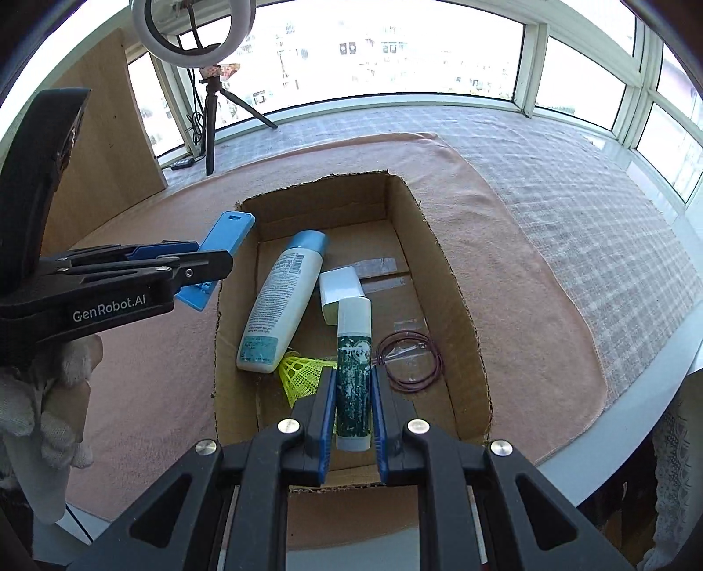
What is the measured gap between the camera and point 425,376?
205mm

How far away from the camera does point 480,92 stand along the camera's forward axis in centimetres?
51.7

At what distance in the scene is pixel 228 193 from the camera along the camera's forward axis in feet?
1.189

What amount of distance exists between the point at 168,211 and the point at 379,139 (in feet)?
1.260

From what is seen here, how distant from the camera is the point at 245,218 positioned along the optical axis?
6.95 inches

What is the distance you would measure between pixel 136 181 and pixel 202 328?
413 mm

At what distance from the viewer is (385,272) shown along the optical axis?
257mm

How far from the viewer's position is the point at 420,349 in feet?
0.713

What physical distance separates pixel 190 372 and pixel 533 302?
1.158 ft

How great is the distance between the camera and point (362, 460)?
178mm

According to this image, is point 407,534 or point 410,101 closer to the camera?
point 407,534

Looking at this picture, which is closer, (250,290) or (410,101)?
(250,290)

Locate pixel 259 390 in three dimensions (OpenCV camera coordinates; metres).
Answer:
(-0.076, 0.069, 0.206)

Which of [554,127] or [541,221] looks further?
[554,127]

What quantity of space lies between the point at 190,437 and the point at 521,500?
25.4cm

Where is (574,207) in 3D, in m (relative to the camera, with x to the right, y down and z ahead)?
(0.367, -0.164, 0.317)

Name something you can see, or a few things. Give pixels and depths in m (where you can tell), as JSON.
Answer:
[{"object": "stand", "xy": [230, 231], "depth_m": 0.174}, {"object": "white lotion bottle", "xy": [281, 302], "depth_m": 0.200}, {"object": "box", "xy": [457, 299], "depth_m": 0.178}, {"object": "yellow-green shuttlecock", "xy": [301, 374], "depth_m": 0.170}, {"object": "white charger", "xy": [340, 291]}, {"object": "white cap", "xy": [354, 317], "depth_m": 0.120}]

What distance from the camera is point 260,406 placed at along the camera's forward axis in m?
0.200
